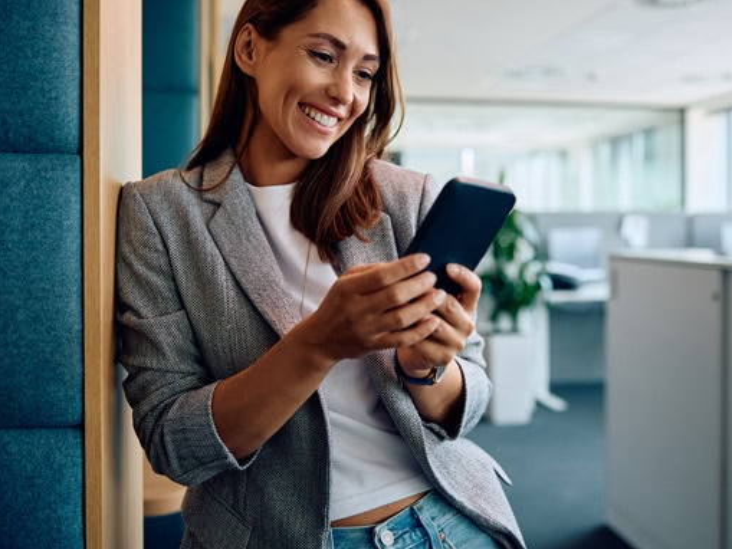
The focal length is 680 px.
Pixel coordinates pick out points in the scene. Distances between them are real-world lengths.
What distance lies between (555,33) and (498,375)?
111 inches

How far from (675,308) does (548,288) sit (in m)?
2.57

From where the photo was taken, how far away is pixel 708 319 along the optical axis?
7.16 ft

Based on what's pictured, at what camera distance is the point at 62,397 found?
2.40 ft

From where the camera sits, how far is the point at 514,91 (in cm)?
797

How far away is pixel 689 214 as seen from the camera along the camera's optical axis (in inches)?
221

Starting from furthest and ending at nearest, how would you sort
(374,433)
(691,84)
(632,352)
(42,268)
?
(691,84), (632,352), (374,433), (42,268)

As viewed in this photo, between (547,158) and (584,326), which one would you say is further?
(547,158)

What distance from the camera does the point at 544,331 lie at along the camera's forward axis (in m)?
4.90

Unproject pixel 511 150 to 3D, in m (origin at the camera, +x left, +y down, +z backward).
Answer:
(-2.84, -2.44, -13.40)

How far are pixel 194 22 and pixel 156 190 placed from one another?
1.87m

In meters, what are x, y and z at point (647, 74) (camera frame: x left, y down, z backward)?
(-2.82, -2.01, -6.84)

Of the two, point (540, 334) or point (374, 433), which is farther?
point (540, 334)

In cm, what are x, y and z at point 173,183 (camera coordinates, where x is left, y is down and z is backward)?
(25, -12, -88)

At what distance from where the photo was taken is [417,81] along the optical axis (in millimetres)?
7399

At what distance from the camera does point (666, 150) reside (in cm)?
886

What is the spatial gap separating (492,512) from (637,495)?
1.97 metres

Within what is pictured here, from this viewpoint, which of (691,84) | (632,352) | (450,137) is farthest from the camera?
(450,137)

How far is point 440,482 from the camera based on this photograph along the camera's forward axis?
0.87 m

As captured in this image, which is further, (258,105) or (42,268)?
(258,105)

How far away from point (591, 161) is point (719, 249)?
619 cm

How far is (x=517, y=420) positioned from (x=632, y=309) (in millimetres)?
1966

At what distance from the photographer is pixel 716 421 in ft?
7.02
